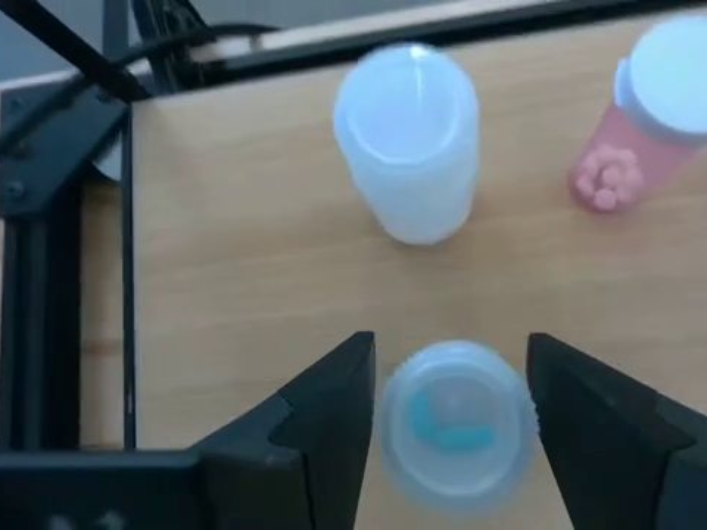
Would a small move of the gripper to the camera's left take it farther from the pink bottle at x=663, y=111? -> Yes.
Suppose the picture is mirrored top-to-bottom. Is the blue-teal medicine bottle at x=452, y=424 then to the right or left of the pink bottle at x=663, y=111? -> Left.
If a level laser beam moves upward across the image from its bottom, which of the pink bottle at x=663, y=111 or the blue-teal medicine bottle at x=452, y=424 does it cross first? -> The blue-teal medicine bottle.
